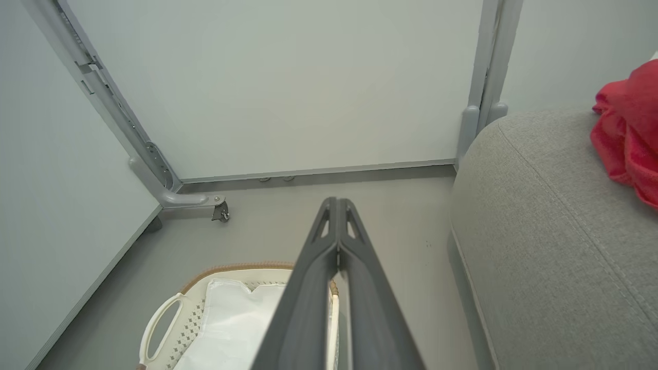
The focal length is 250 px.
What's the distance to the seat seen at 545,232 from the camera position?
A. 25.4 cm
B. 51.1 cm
A
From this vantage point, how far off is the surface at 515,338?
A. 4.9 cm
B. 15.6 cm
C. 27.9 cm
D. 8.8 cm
C
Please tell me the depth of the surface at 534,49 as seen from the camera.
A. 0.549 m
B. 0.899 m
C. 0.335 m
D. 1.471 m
A
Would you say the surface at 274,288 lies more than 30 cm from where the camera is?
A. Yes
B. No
A
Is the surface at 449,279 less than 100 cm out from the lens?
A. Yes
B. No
A
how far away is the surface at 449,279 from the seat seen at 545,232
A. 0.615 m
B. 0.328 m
B
